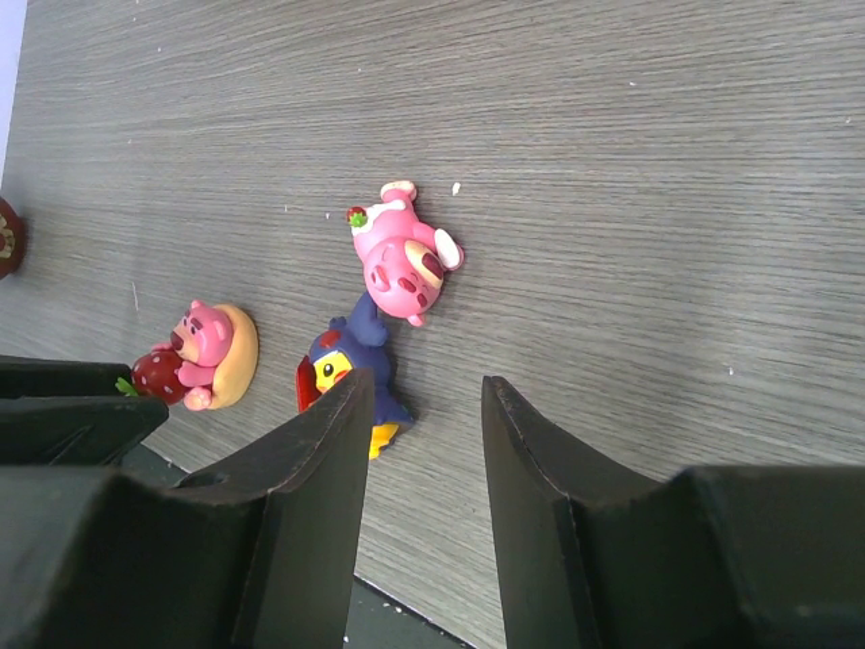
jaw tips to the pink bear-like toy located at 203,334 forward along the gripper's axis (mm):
95
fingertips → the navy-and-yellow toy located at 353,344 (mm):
87
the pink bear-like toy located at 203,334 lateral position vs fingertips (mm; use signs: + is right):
-122
